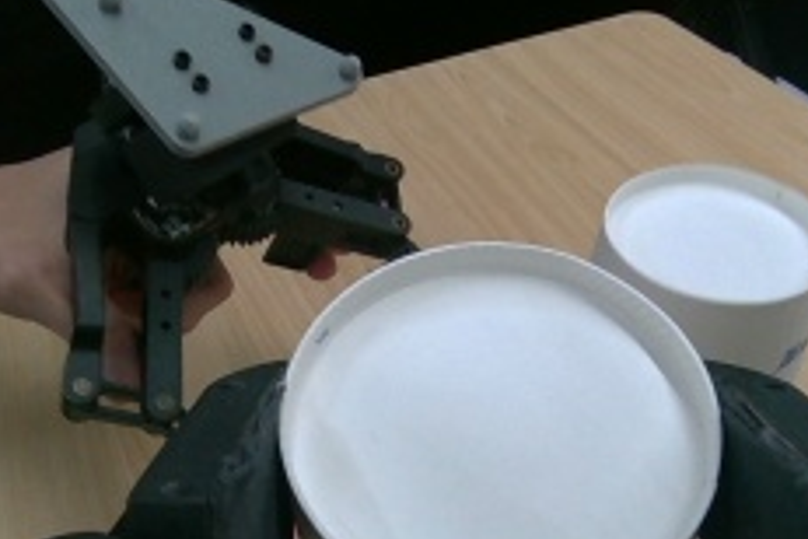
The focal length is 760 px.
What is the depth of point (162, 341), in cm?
22.4
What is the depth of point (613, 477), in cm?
8.1
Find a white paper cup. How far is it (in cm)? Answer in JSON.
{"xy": [501, 418], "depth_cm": 8.6}
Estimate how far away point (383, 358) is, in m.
0.090
